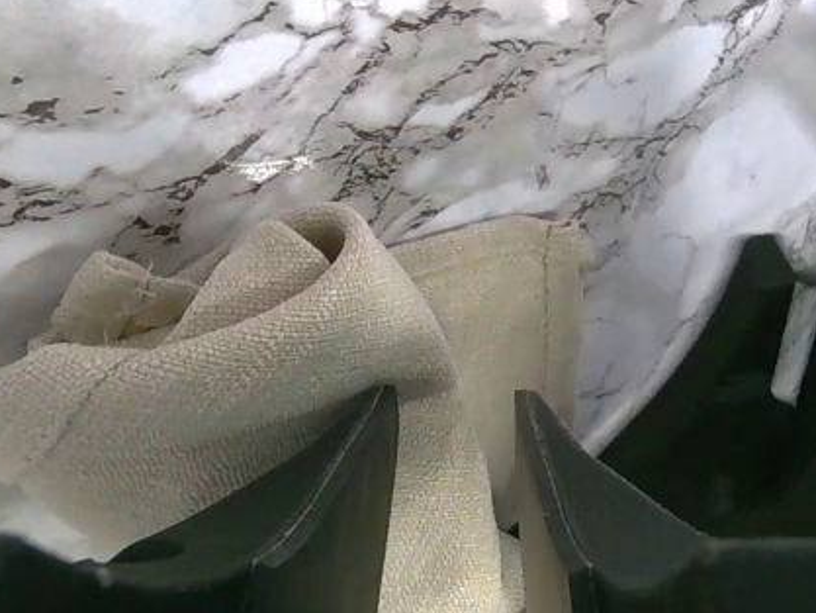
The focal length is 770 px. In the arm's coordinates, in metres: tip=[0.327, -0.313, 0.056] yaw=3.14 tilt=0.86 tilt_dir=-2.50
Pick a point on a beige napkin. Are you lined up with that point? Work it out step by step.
Beige napkin: pixel (173, 388)
Where the gripper would land, going straight down: (427, 393)
Offset right in the image ≈ -0.047 m
Offset up in the image ≈ 0.018 m
Image right, in the arm's axes = (cos(yaw), sin(yaw)) = (cos(3.14), sin(3.14)) = (-1.000, 0.002)
Image up, in the arm's axes = (-sin(yaw), cos(yaw)) = (-0.002, -1.000)
Move = offset right × image right + offset up × image up = -0.047 × (-1.000, 0.002) + 0.018 × (-0.002, -1.000) = (0.047, -0.018) m
Goal = tip + move = (0.327, -0.313) + (0.047, -0.018) = (0.374, -0.331) m
Distance to move = √(0.047² + (-0.018)²) = 0.050 m
Lined up (within 0.02 m)? 0.050 ≥ 0.02, so no
